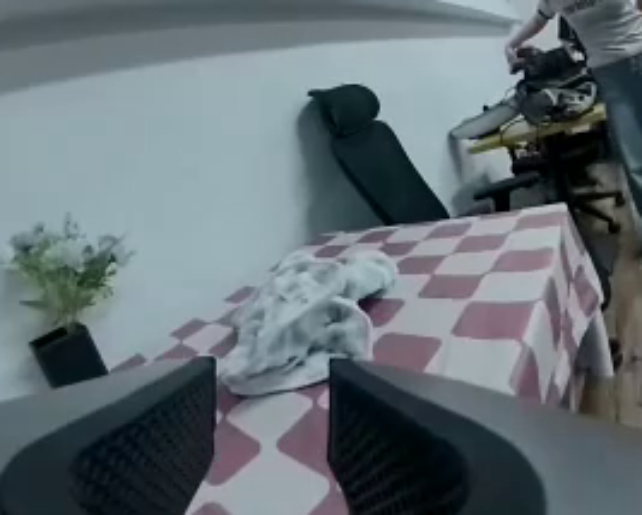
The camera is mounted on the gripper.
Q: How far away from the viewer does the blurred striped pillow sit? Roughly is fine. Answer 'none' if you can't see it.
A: none
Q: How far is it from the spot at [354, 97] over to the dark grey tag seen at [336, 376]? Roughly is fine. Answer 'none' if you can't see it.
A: none
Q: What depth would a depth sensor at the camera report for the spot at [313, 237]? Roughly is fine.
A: 108 cm
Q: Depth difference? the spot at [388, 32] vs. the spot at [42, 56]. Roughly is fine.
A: 98 cm
